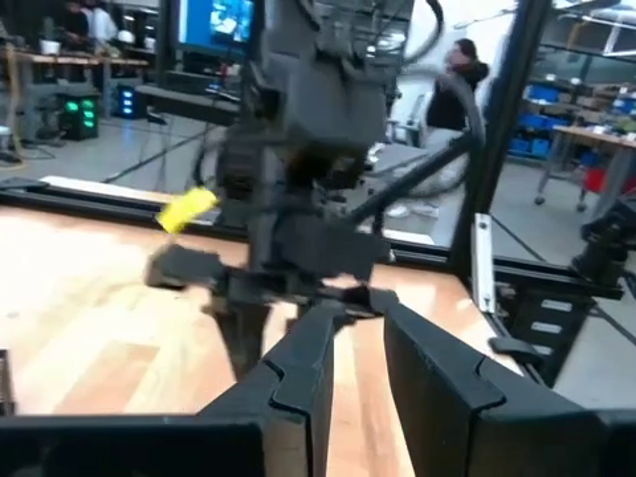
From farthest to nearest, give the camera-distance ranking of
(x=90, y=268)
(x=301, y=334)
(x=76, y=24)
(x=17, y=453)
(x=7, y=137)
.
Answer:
(x=76, y=24), (x=7, y=137), (x=90, y=268), (x=301, y=334), (x=17, y=453)

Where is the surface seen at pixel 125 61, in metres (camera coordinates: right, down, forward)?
(-2.279, -2.090, 5.041)

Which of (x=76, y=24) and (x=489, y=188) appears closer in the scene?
(x=489, y=188)

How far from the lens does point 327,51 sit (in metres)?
0.250

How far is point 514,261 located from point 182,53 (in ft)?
3.411

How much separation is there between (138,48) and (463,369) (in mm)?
5951

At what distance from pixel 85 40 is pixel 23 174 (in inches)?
88.32

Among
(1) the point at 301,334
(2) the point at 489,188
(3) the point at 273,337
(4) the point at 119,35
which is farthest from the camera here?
(4) the point at 119,35

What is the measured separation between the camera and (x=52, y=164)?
3525 mm

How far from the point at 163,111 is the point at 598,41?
5114 mm

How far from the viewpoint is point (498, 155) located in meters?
0.622

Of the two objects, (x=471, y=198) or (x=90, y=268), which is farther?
(x=471, y=198)

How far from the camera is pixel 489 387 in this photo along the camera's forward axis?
0.063 metres

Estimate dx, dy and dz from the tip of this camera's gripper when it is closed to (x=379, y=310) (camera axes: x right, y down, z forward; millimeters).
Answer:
(36, 33, 208)

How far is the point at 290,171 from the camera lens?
10.96 inches

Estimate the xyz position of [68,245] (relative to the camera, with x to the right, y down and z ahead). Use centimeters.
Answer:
(-33.1, 1.0, 56.3)

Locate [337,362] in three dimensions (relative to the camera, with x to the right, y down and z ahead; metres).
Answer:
(0.019, 0.123, 0.426)

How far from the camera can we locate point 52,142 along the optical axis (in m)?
4.158

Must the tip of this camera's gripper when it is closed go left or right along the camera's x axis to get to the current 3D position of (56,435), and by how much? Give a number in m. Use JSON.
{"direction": "left", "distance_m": 0.031}

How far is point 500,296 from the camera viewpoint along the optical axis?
70.8 cm

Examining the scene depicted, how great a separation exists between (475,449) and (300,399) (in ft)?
0.082

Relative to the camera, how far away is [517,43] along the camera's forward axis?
1.884ft

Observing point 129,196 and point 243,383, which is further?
point 129,196

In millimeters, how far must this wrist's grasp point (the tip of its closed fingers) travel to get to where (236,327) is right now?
181

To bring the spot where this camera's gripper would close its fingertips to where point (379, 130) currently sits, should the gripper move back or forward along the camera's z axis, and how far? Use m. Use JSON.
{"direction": "forward", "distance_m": 0.143}

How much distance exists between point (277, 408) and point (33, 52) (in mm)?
4884

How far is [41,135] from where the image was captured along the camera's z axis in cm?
425.8
